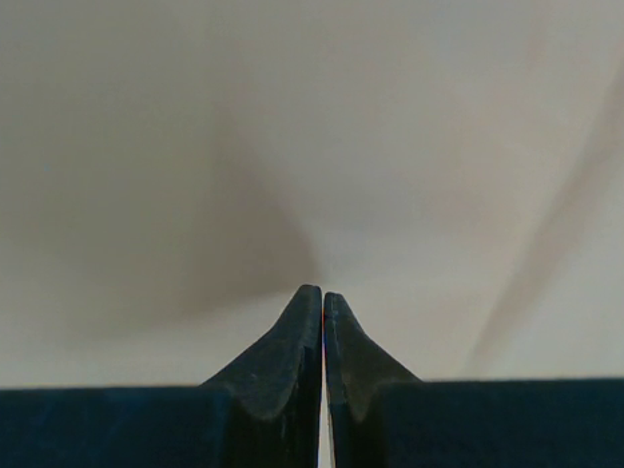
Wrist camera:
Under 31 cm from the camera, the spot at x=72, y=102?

Yep.

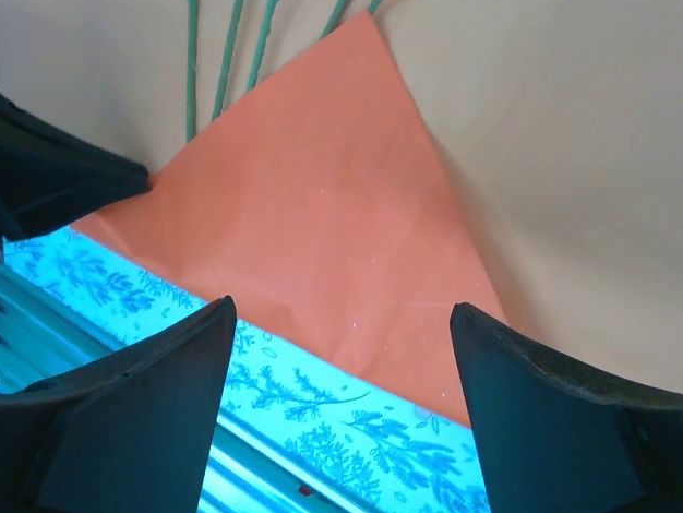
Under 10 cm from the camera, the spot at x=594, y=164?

Nope.

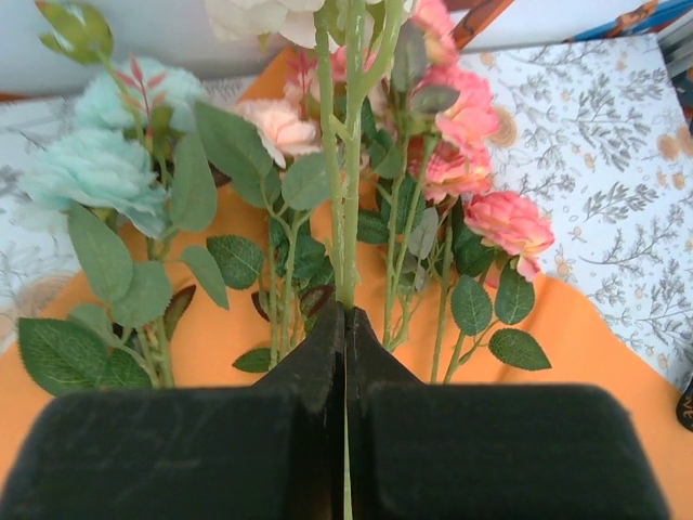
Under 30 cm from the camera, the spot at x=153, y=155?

Yep.

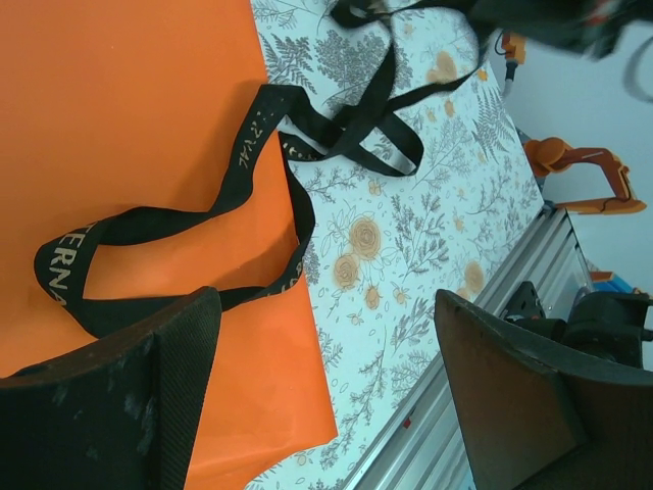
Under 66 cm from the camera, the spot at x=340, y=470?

Yep.

